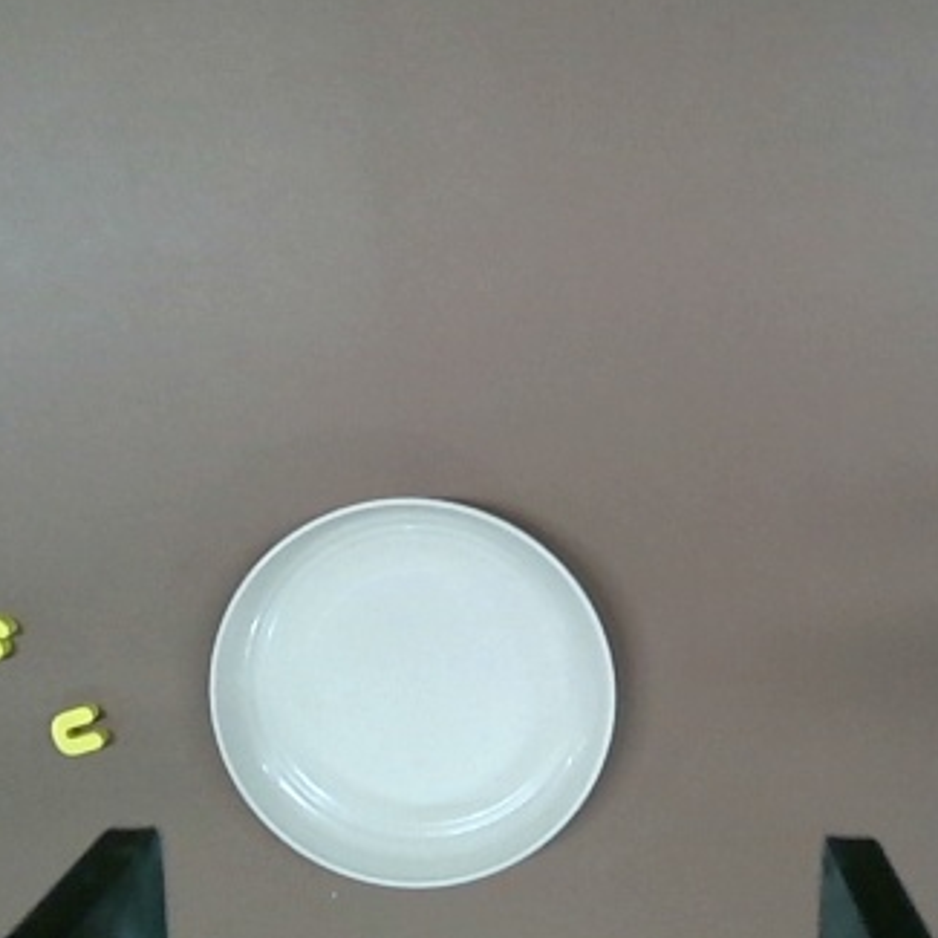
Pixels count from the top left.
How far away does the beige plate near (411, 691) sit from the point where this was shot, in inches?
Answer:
22.1in
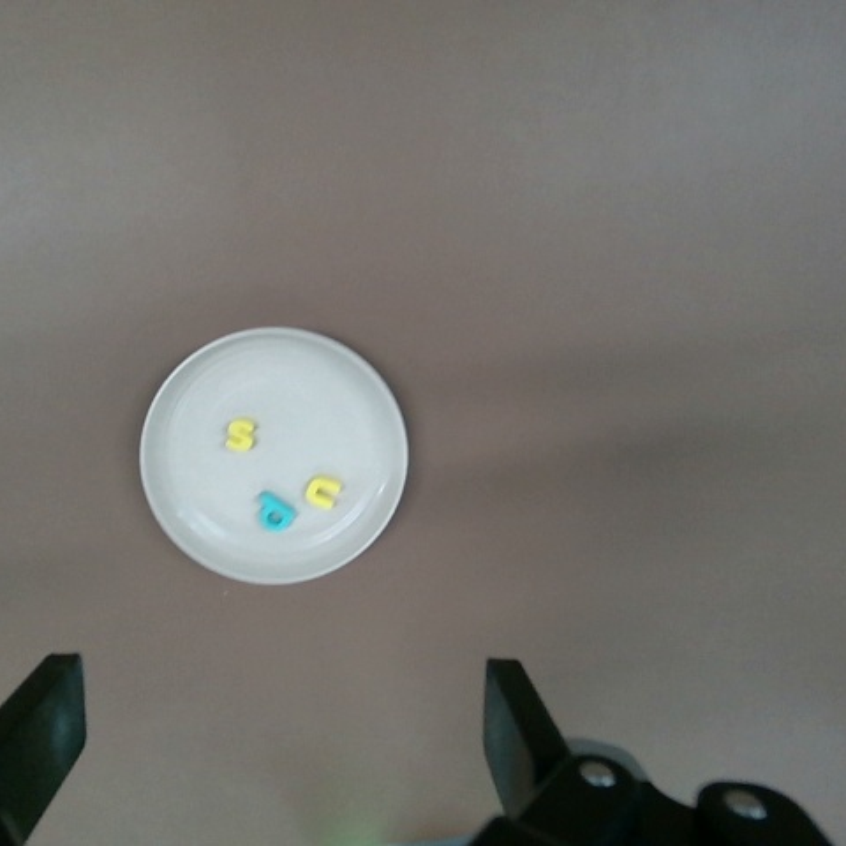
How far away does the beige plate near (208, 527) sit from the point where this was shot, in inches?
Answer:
21.1in
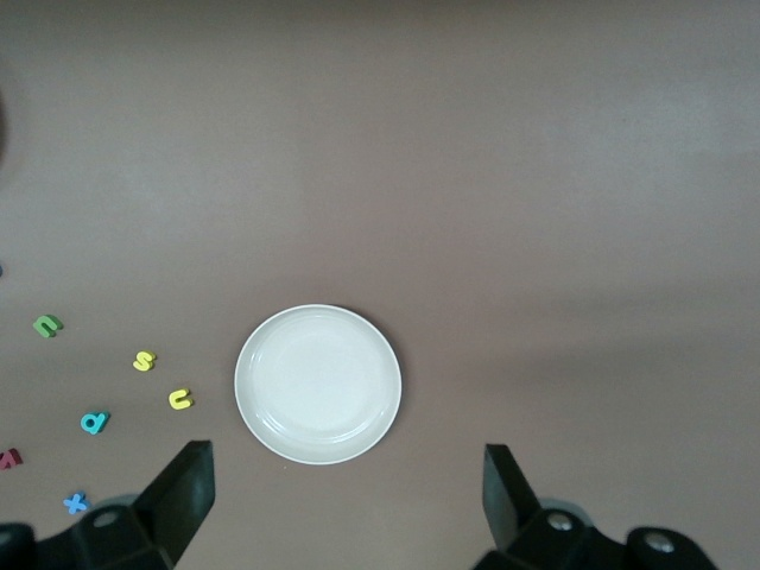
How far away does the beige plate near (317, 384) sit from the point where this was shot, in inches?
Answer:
22.1in
